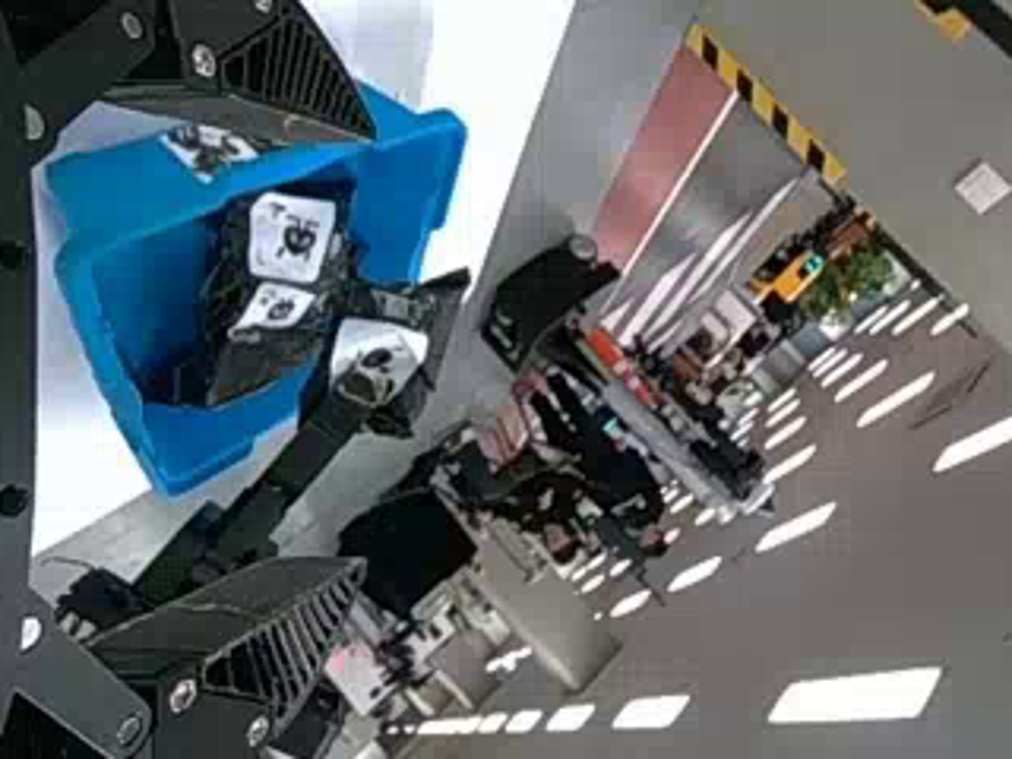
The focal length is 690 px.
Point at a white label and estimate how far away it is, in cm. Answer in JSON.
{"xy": [292, 219], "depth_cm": 43.0}
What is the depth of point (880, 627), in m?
3.771
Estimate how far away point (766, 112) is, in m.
2.532
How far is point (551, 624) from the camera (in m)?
7.197
